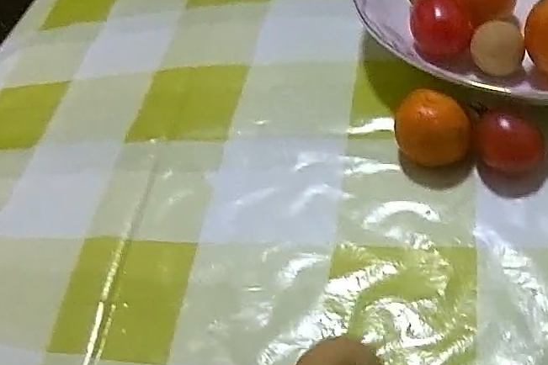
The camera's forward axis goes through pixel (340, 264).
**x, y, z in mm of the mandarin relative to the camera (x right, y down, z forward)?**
(39, -52, 248)

